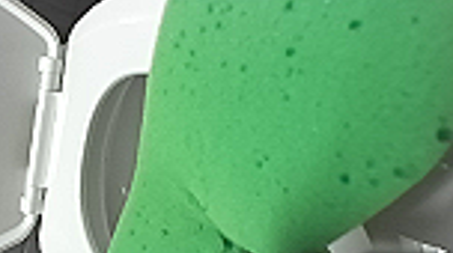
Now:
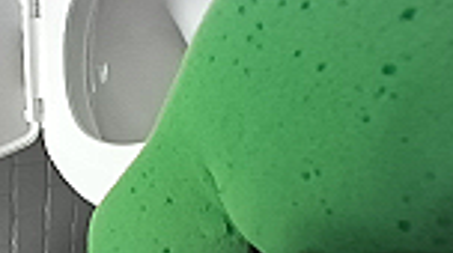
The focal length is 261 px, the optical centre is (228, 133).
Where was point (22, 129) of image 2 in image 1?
[14, 220]
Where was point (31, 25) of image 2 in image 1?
[48, 98]
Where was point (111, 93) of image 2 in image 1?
[130, 180]
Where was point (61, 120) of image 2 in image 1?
[67, 227]
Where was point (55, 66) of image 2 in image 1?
[71, 158]
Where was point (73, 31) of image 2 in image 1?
[100, 117]
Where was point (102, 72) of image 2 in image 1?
[124, 155]
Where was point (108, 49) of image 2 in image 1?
[135, 127]
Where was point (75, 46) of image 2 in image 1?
[100, 131]
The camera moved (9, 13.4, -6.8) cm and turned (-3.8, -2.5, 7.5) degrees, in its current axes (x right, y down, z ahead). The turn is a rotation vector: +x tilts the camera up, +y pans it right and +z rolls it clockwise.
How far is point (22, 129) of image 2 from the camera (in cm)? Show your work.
Same point in image 1: (14, 220)
Lens distortion: small
Corrected for the turn = (14, 220) rotated by (3.8, 2.5, -7.5) degrees = (48, 224)
Shift in y = 224 - 129 = 95 px
Pixels from centre = 224 - 133 = 91 px
Depth = (focal length * move down - pixels from centre * move ahead) / shift = (261 * 13.4 - 91 * (-6.8)) / 95 = (3497.4 - (-618.8)) / 95 = 4116.2 / 95 = 43.3 cm
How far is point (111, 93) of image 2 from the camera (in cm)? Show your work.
Same point in image 1: (130, 180)
Lens distortion: small
Corrected for the turn = (130, 180) rotated by (3.8, 2.5, -7.5) degrees = (149, 173)
Shift in y = 173 - 93 = 80 px
Pixels from centre = 173 - 133 = 40 px
Depth = (focal length * move down - pixels from centre * move ahead) / shift = (261 * 13.4 - 40 * (-6.8)) / 80 = (3497.4 - (-272)) / 80 = 3769.4 / 80 = 47.1 cm
